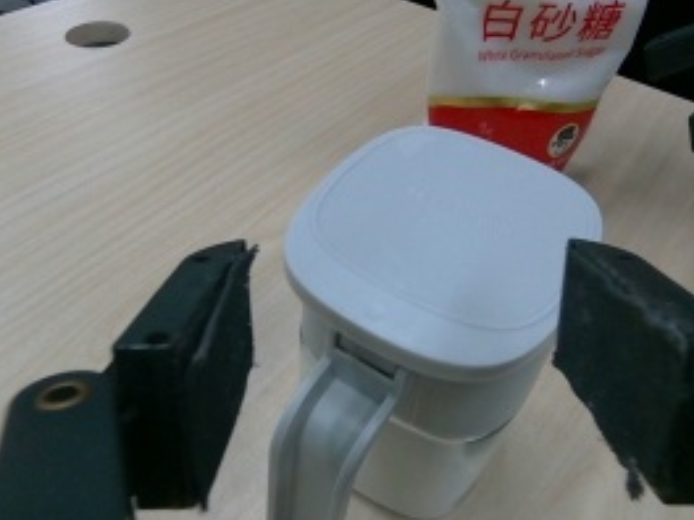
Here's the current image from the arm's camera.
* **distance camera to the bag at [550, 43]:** 0.281 m
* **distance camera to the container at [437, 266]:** 0.151 m
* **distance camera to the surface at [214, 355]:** 0.081 m
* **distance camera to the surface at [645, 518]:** 0.218 m
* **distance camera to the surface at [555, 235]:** 0.163 m
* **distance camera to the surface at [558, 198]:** 0.174 m
